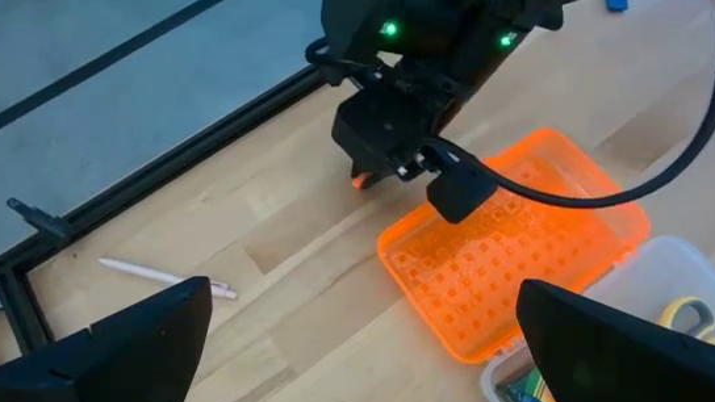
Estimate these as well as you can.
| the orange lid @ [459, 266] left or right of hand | right |
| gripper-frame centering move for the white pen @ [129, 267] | left: 20.0 cm; down: 11.8 cm |
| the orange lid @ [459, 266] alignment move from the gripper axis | right: 11.3 cm; down: 10.9 cm |
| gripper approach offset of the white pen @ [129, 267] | 27.5 cm |
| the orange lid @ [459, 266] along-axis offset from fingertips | 26.0 cm |
